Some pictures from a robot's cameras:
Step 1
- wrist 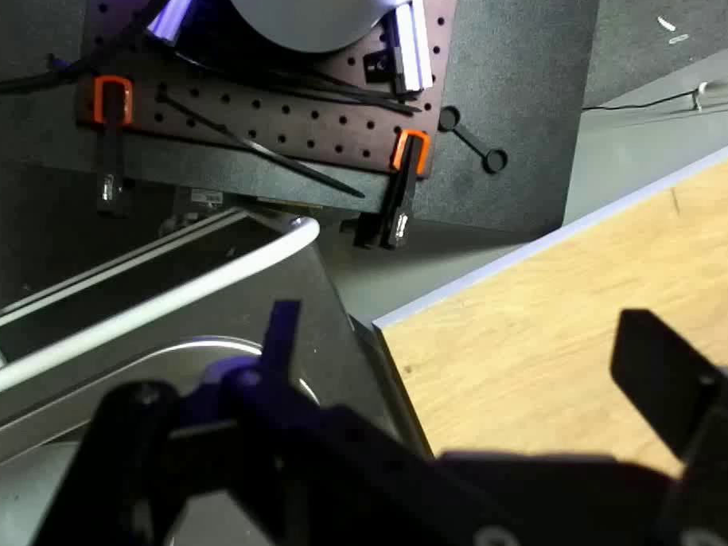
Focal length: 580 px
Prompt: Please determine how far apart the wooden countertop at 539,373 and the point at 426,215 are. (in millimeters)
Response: 182

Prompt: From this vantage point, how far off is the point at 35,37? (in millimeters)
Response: 452

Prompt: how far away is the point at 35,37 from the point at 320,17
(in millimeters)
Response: 227

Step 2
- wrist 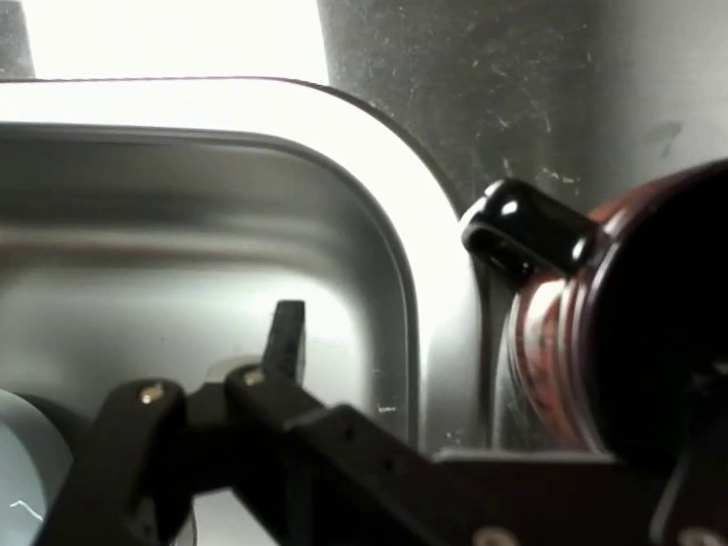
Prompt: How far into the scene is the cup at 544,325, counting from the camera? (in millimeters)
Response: 161

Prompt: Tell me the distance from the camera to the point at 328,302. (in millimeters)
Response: 373

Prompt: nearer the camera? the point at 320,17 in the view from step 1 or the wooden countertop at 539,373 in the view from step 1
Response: point at 320,17 in the view from step 1

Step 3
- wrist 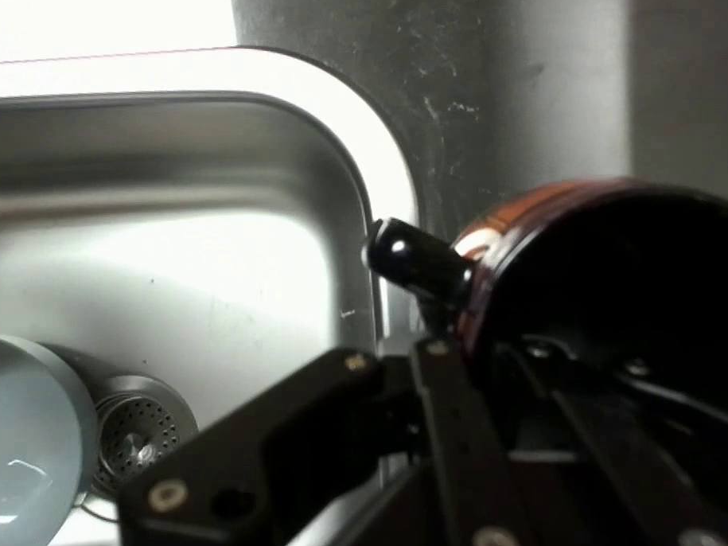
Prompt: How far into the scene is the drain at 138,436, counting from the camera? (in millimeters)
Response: 473

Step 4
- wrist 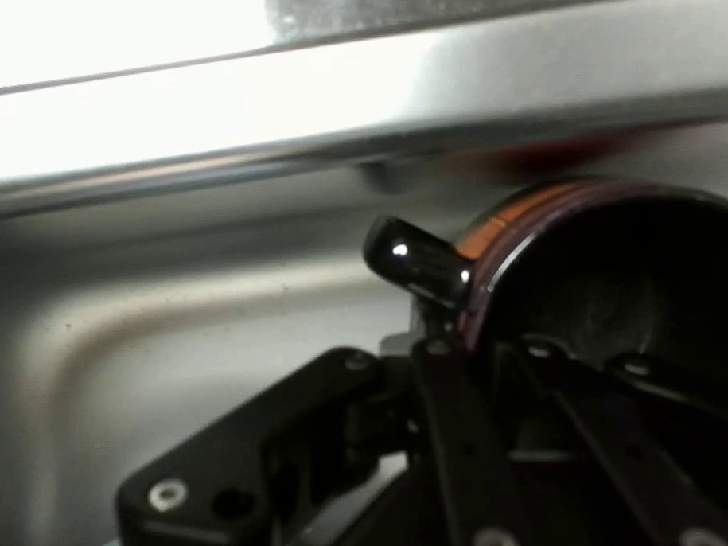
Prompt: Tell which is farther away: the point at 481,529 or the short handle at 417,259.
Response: short handle at 417,259

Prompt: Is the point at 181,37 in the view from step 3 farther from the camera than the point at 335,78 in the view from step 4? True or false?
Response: true

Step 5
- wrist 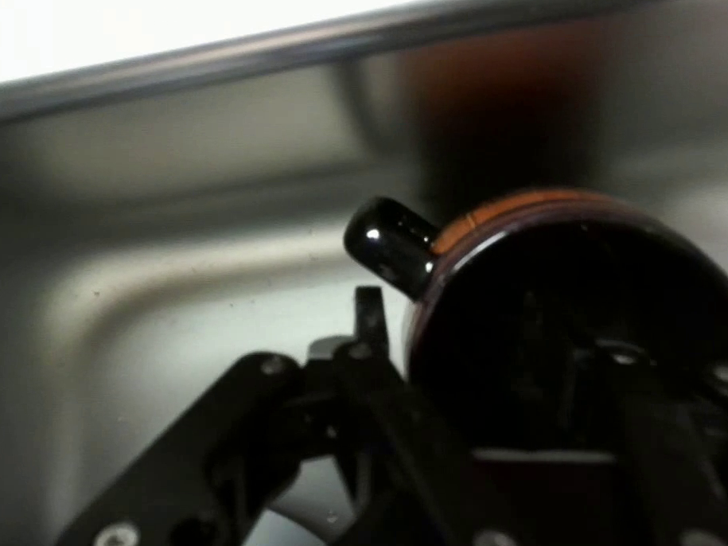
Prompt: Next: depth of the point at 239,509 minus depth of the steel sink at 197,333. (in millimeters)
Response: -173

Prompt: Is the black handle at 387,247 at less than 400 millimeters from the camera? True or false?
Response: true

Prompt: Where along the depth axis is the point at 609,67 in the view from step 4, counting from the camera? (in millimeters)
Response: 132

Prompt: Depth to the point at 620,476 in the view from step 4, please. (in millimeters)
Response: 84

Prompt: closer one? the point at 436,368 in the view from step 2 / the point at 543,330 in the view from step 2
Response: point at 543,330 in the view from step 2

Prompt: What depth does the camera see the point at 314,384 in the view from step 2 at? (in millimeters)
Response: 375

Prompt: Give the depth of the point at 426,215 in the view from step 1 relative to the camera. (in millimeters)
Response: 579

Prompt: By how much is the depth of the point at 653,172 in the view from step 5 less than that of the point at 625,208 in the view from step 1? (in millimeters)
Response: 314

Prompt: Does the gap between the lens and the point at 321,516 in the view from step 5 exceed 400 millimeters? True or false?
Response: false

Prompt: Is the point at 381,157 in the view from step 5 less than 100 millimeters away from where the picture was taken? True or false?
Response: false

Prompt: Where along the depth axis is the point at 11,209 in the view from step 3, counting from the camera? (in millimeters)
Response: 456

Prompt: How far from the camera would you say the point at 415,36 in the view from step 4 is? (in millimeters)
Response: 132

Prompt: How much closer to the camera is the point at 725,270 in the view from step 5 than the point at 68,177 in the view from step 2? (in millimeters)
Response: 138

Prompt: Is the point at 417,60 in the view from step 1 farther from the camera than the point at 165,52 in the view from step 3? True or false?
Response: true

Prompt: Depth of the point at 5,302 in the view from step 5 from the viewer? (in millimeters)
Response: 254

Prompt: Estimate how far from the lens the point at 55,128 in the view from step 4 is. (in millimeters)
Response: 135

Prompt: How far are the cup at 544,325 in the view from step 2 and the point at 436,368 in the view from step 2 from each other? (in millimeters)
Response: 75

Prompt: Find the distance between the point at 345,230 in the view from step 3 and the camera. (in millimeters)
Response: 427

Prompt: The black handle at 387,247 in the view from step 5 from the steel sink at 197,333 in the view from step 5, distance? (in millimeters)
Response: 136

